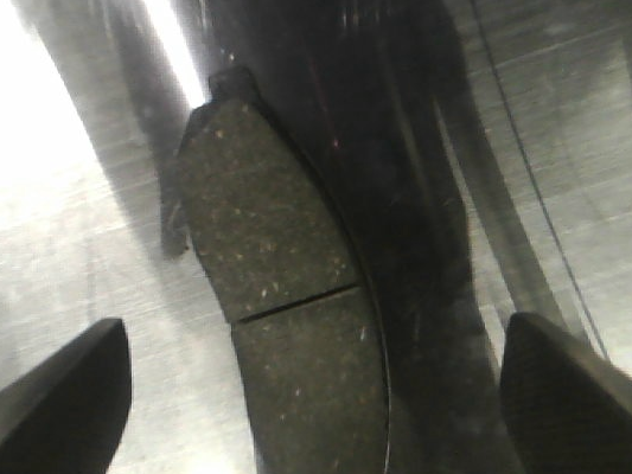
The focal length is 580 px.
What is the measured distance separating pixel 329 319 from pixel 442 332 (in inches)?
1.33

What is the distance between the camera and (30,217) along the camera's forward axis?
16.3cm

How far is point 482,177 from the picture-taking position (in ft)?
0.504

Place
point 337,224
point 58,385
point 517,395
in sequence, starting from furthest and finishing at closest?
point 337,224 → point 517,395 → point 58,385

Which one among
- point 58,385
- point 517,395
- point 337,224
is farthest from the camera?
point 337,224

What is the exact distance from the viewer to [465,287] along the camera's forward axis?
15.6 cm

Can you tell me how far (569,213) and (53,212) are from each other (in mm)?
138

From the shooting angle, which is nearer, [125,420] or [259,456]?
[125,420]

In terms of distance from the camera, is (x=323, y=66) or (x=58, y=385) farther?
(x=323, y=66)

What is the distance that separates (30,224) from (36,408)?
3.63 inches

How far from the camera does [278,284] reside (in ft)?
0.477

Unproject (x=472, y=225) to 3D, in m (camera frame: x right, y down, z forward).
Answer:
(0.041, -0.003, 0.155)

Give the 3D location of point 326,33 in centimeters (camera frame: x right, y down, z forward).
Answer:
(0.3, -5.4, 15.2)

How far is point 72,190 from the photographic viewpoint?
6.35 inches

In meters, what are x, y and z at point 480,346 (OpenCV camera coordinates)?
(0.044, 0.029, 0.157)

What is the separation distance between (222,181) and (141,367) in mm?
59

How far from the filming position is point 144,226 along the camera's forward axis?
0.529ft

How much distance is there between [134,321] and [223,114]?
0.063 m

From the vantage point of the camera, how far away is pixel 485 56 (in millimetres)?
149

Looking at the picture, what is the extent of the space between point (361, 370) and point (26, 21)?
129 millimetres

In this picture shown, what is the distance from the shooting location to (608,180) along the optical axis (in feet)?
0.496

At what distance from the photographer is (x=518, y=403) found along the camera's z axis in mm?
117
